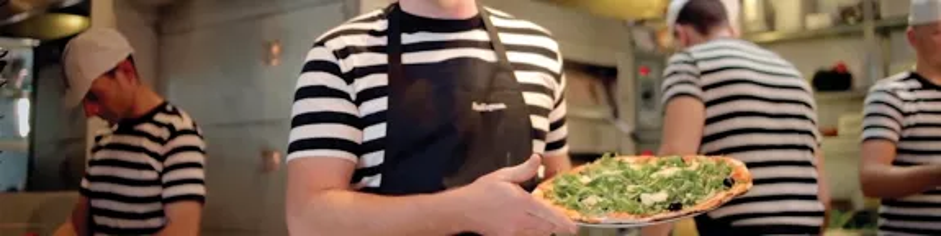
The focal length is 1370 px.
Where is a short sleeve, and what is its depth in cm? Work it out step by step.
Position in the image: (324, 110)
Endpoints: (319, 43), (326, 156)
Span in pixels = sqrt((326 - 319)^2 + (156 - 43)^2) = 113 px
Physical span: about 19.1 cm
Depth = focal length * physical span / span in pixels = 1370 * 19.1 / 113 = 231.6 cm
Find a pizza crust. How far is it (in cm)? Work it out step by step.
Position in the image: (660, 217)
Endpoints: (539, 200), (751, 184)
Span in pixels = sqrt((751 - 539)^2 + (200 - 184)^2) = 213 px
Physical span: about 37.3 cm
Depth = focal length * physical span / span in pixels = 1370 * 37.3 / 213 = 239.9 cm
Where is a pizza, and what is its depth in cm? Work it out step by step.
Position in the image: (643, 187)
Endpoints: (534, 195), (750, 179)
Span in pixels = sqrt((750 - 534)^2 + (195 - 179)^2) = 217 px
Physical span: about 38.3 cm
Depth = focal length * physical span / span in pixels = 1370 * 38.3 / 217 = 241.8 cm
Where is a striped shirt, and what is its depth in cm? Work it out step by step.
Position in the image: (426, 45)
Endpoints: (295, 104), (560, 58)
Span in pixels = sqrt((560 - 295)^2 + (104 - 58)^2) = 269 px
Physical span: about 46.6 cm
Depth = focal length * physical span / span in pixels = 1370 * 46.6 / 269 = 237.3 cm
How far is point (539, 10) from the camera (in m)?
3.589
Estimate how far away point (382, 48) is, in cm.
241.2
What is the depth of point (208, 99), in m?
3.062
